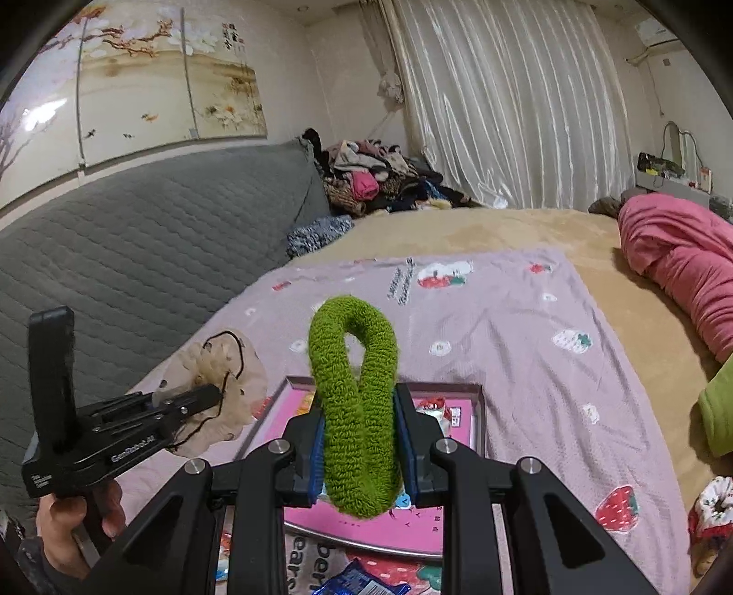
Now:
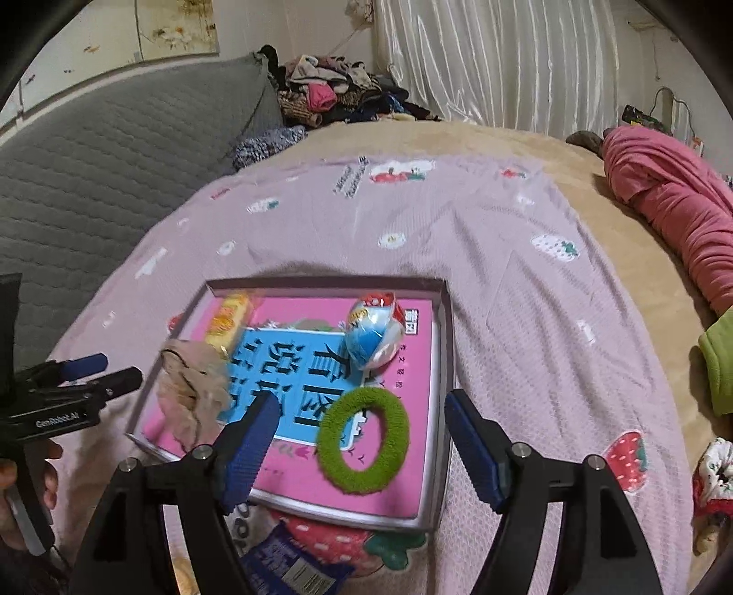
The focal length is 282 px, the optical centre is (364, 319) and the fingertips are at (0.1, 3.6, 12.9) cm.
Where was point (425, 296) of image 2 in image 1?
[466, 396]
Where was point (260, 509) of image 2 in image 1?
[339, 551]
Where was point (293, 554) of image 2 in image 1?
[366, 579]
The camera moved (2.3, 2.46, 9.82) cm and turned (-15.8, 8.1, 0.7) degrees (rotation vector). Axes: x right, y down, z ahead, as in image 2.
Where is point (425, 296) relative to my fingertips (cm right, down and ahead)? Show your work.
In image 1: (466, 396)
Lens distortion: too large to triangulate
Depth by eye: about 28.8 cm
Right of the camera: about 6.4 cm
Down from the camera: about -2.4 cm
From the fingertips = (right, down, depth) - fingertips = (6.4, -2.4, 28.8) - (0.1, 3.6, 12.9) = (6.3, -6.0, 15.9) cm
Between the fingers? no
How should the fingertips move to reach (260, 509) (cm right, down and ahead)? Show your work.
In image 1: (339, 551)
Lens distortion: too large to triangulate
Depth by eye: about 17.6 cm
Right of the camera: about -8.3 cm
Down from the camera: about 15.1 cm
From the fingertips = (right, down, depth) - fingertips = (-8.3, 15.1, 17.6) - (0.1, 3.6, 12.9) = (-8.4, 11.5, 4.7) cm
Between the fingers? no
